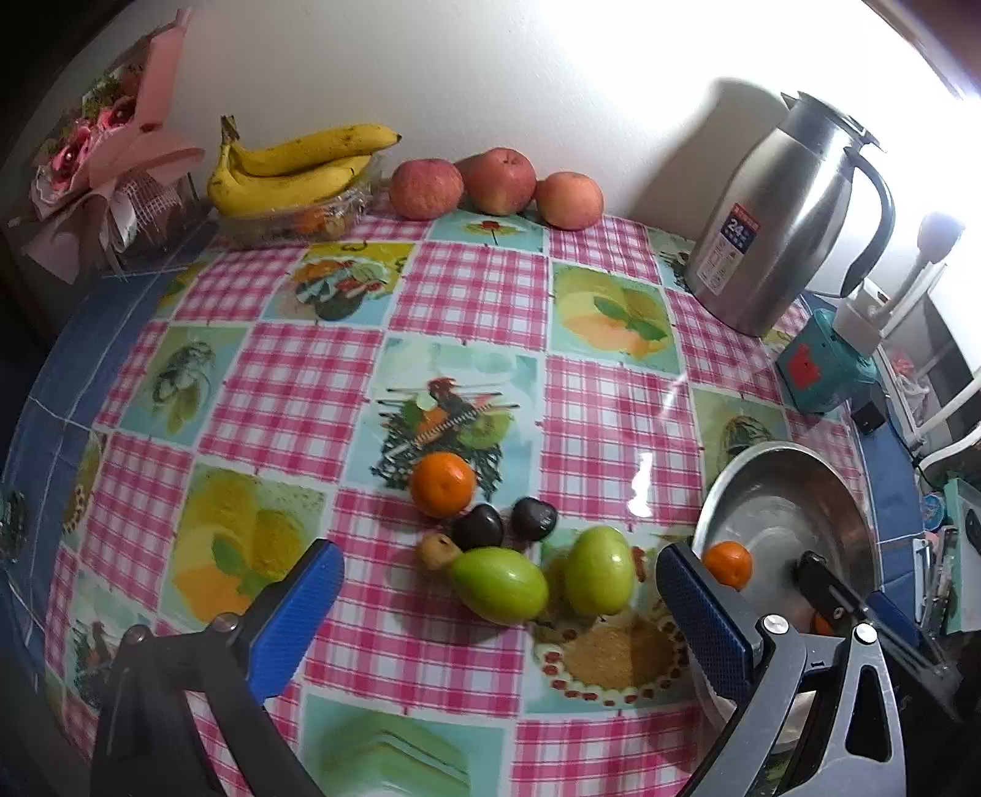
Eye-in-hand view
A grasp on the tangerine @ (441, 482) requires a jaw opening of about 3.4 cm.
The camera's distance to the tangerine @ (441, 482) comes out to 19.1 cm.
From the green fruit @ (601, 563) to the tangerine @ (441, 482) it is 9.1 cm.
